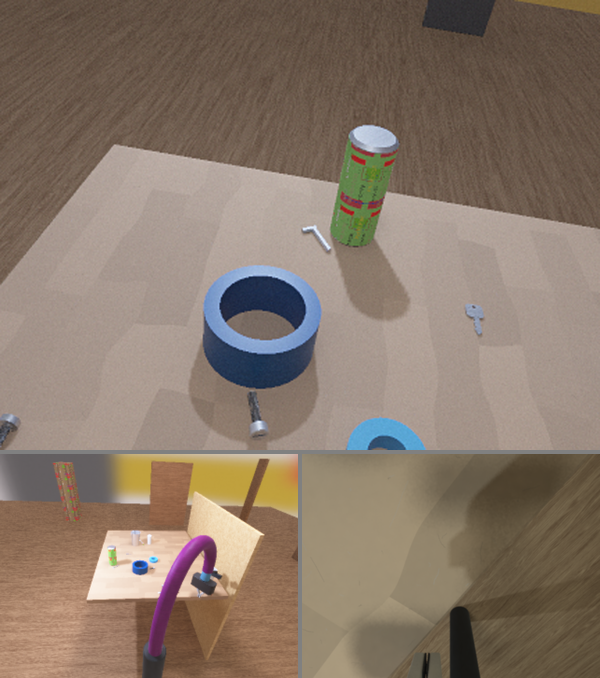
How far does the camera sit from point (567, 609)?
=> About 35.1 in.
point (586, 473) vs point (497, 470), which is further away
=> Point (586, 473).
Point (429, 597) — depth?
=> About 4.5 in.
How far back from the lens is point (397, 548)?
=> About 4.1 in.
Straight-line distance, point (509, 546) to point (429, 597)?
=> About 29.0 in.
